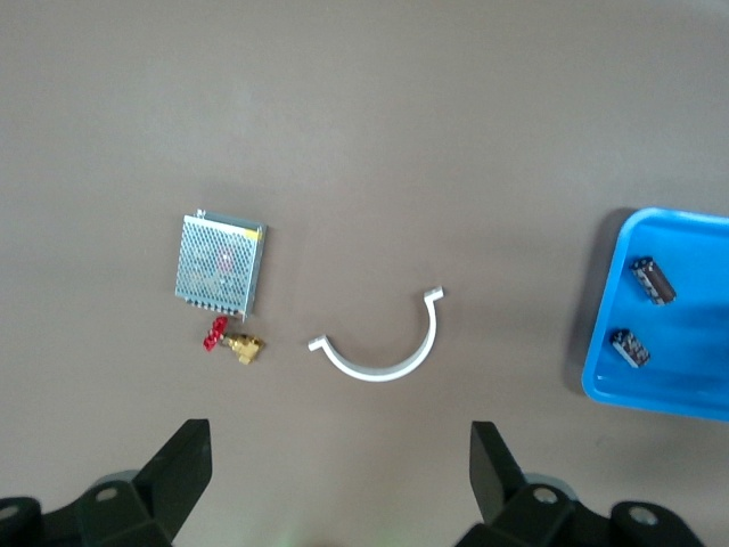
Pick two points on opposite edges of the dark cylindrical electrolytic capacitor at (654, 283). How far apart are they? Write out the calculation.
Real span ≈ 6.5 cm
Edge pixels: (638, 258), (667, 302)
Apparent span = √((667 − 638)² + (302 − 258)²) = 53 px
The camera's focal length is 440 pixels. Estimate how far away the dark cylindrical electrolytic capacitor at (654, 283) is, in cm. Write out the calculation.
Depth = focal length × real span / apparent span = 440 × 6.5 / 53 = 54.0 cm
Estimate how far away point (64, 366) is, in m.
0.663
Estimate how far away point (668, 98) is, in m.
0.536
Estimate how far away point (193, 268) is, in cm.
58.7
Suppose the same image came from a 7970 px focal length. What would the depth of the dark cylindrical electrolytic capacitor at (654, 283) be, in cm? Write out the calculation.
Depth = focal length × real span / apparent span = 7970 × 6.5 / 53 = 977.5 cm
